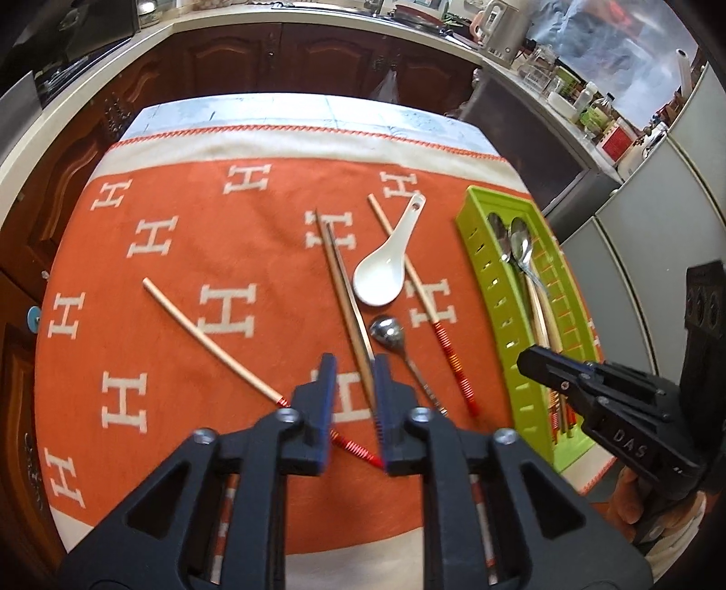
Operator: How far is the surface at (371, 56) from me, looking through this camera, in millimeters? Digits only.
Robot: 701
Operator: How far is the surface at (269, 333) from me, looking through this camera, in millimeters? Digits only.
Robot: 199
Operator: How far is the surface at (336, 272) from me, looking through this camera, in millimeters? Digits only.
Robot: 232
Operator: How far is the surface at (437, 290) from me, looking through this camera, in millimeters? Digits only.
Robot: 254
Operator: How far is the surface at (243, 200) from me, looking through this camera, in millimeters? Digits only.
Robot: 250
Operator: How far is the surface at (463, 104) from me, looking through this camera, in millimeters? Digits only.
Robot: 899
